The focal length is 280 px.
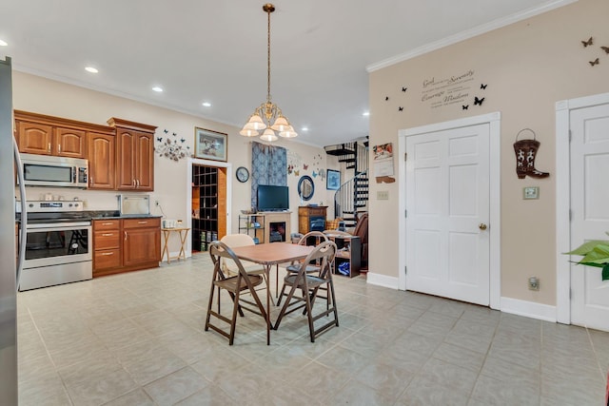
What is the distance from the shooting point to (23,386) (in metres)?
1.82

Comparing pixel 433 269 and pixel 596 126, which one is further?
pixel 433 269

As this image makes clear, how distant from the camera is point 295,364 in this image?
206 centimetres

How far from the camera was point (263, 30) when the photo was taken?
3207mm

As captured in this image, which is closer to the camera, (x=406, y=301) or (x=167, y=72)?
(x=406, y=301)

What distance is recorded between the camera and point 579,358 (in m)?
2.12

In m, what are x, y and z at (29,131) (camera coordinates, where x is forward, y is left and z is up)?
(3.89, 3.81, 0.99)

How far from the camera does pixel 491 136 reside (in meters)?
3.06

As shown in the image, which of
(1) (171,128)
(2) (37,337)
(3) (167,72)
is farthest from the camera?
(1) (171,128)

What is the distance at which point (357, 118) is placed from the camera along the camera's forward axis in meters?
6.41

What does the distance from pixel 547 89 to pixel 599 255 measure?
2.95 meters

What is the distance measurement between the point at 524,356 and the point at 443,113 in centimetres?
256

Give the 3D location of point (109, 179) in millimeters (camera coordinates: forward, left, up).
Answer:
(4684, 3237, 396)

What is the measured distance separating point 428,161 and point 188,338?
10.6 ft

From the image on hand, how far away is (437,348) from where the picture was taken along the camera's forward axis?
2279mm

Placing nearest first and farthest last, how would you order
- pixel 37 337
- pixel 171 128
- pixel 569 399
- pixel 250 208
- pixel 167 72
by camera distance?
pixel 569 399 → pixel 37 337 → pixel 167 72 → pixel 171 128 → pixel 250 208

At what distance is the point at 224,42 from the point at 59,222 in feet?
11.0

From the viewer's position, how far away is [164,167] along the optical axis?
558 centimetres

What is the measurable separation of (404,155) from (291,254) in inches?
82.8

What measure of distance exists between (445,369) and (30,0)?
489 cm

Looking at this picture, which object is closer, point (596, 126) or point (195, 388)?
point (195, 388)

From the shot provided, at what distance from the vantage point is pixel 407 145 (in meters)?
3.67

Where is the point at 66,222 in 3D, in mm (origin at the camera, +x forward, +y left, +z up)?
(3996, 3383, -270)
